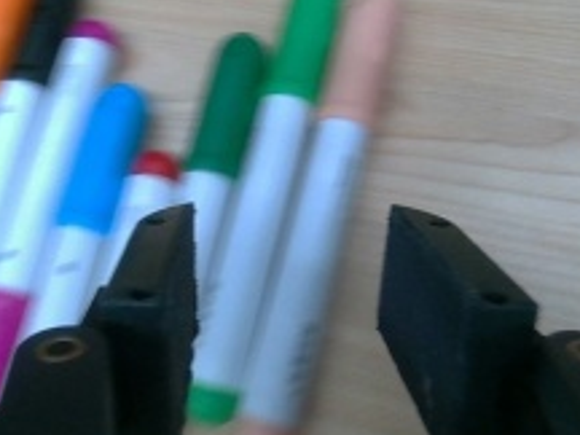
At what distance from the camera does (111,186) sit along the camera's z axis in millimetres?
161

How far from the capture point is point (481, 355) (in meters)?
0.08

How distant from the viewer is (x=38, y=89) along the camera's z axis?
0.17 m

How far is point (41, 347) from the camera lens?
2.70 inches

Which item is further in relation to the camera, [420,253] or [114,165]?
[114,165]

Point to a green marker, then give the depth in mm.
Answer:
(264, 189), 157 mm

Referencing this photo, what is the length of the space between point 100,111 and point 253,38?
50mm

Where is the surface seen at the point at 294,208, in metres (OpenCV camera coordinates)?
(0.001, -0.002, 0.157)

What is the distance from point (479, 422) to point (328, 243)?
0.08 meters

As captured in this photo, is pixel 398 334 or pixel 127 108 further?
pixel 127 108

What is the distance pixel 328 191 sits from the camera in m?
0.15

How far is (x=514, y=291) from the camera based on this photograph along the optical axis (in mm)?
79

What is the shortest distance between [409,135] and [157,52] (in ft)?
0.28

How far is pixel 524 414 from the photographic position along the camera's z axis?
0.08 metres

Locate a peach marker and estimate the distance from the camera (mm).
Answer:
(328, 200), 155 mm

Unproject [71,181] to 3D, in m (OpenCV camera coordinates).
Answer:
(-0.063, -0.010, 0.161)

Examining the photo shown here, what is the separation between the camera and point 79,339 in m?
0.07

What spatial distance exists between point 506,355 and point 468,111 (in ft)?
0.36

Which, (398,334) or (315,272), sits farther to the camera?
(315,272)
